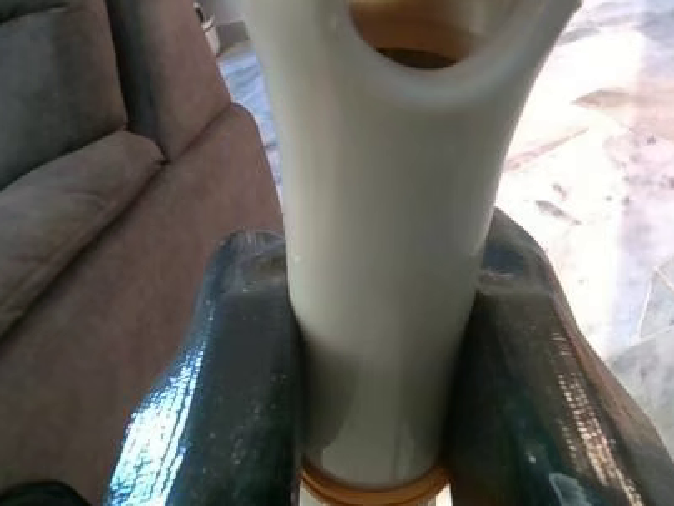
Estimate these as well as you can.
Tell me whether the surface at <302, 270> is closer to the camera than the surface at <80, 488>.
Answer: Yes.
Can you see whether the surface at <653, 343> or the surface at <87, 203> is farther from the camera?
Answer: the surface at <653, 343>
What distance is there between the surface at <383, 278> and the surface at <345, 505>?
Answer: It's about 37mm.
The surface at <653, 343> from the surface at <80, 488>, distance?
Answer: I get 840mm.
Say the depth of the surface at <345, 505>.
Answer: Estimated at 89mm.
What's the distance to the surface at <383, 278> from the camera position?
Answer: It's about 67mm away.
Find the distance between the surface at <421, 238> and the camera.
Answer: Approximately 65mm.
Q: distance between the surface at <302, 270> and the surface at <87, 203>?
Answer: Somewhere around 814mm.
